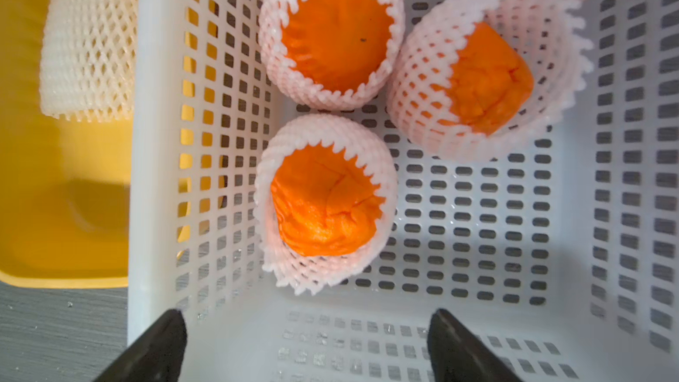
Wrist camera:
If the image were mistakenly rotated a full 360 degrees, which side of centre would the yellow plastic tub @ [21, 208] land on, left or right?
Left.

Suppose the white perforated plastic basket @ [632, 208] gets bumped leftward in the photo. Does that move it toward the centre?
Yes.

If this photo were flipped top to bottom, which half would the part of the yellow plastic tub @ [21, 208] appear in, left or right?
Left.

